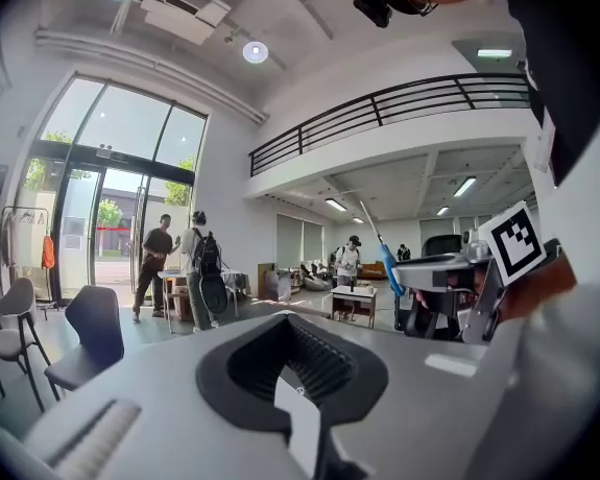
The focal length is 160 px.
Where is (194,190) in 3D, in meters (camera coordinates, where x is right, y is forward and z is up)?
(-2.140, 2.746, 1.022)

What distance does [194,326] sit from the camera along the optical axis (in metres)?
1.830

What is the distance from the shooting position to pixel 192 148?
2.785 meters

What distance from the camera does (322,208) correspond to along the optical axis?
5362mm

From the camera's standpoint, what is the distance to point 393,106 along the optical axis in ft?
6.500

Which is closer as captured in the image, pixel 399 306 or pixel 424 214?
pixel 399 306

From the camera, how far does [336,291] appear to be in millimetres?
2345

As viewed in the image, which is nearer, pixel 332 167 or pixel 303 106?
pixel 332 167

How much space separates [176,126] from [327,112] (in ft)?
10.616

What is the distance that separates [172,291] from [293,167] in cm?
310.1

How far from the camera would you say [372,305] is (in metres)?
2.051

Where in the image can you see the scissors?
[386, 261]

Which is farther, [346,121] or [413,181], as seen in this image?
[413,181]

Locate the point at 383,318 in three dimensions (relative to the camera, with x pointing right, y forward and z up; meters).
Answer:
(1.566, 2.600, -1.459)

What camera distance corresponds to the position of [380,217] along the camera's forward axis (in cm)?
562.5

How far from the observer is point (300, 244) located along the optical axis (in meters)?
5.587

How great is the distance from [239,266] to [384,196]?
430.2cm

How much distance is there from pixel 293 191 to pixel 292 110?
2.052 m
